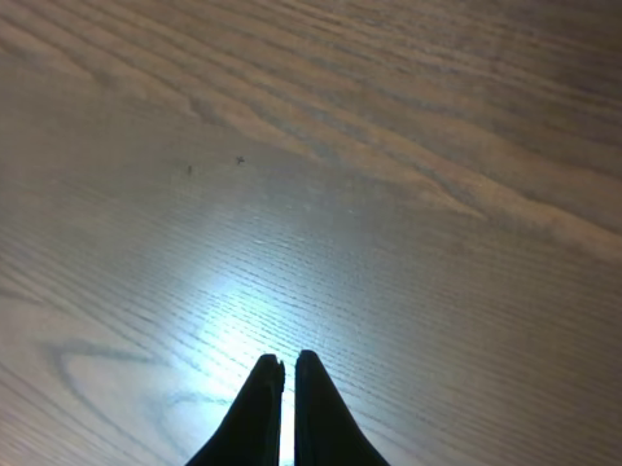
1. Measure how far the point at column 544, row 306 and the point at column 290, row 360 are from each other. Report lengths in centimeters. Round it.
roughly 17 cm
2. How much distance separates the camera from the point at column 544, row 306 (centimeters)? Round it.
roughly 26 cm
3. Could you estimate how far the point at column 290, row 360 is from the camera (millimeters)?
roughly 295 mm
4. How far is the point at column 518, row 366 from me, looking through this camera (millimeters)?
roughly 269 mm
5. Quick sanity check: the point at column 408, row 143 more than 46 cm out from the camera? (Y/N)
N
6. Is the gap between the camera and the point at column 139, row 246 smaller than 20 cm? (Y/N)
N
